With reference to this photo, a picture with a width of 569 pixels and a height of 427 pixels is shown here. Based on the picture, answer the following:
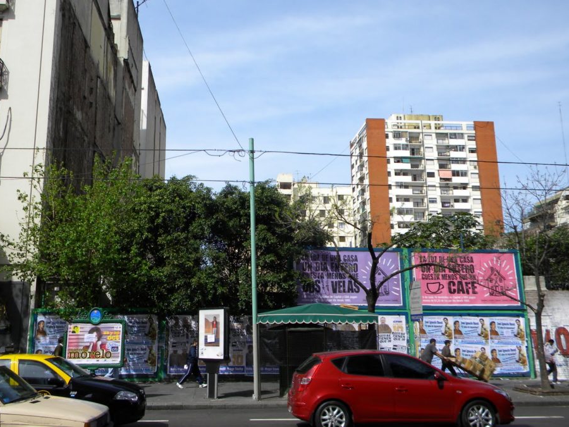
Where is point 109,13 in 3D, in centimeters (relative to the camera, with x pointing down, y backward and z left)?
(-1306, -3345, 1147)

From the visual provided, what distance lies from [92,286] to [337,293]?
9.89 meters

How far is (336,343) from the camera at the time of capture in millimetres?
15879

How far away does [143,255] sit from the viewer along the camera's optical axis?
2036cm

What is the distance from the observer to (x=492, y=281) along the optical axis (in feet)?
74.4

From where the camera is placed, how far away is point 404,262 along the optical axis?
74.2ft

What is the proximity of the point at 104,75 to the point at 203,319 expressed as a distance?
20.6 meters

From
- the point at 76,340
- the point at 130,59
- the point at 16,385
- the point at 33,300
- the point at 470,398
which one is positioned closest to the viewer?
the point at 16,385

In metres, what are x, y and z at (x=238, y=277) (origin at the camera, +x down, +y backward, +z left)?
(2.46, -19.88, 1.77)

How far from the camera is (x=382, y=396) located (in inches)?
395

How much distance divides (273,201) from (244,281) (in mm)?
3542

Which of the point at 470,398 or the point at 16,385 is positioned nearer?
the point at 16,385

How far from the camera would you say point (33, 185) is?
66.3ft

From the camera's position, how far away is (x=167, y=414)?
13.4 metres

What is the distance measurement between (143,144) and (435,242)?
30.1 m

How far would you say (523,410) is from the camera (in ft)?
47.0

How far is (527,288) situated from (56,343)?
20.1 meters

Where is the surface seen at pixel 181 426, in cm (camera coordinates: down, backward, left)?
(466, -1126, 225)

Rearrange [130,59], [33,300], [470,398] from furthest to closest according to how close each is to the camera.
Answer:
[130,59] → [33,300] → [470,398]

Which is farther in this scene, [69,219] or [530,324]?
[530,324]

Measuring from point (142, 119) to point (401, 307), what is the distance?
3291 cm

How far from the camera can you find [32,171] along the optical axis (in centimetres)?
2026
